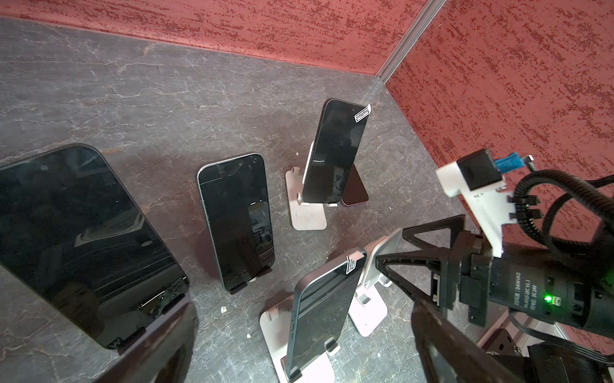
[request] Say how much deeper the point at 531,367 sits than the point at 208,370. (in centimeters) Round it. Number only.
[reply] 6
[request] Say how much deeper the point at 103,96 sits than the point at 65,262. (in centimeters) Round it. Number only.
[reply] 19
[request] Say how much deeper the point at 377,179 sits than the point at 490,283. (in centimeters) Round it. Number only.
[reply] 31
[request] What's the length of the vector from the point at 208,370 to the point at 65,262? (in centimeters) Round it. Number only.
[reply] 18
